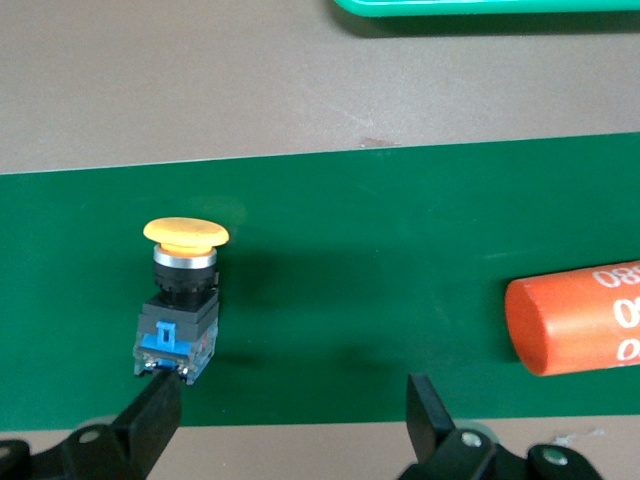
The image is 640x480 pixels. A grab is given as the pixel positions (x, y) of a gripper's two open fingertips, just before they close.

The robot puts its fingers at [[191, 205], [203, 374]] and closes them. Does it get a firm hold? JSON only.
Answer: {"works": true}

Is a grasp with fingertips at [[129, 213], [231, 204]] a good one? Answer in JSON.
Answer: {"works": false, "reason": "slips"}

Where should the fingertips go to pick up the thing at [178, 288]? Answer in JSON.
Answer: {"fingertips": [[143, 288], [238, 295]]}

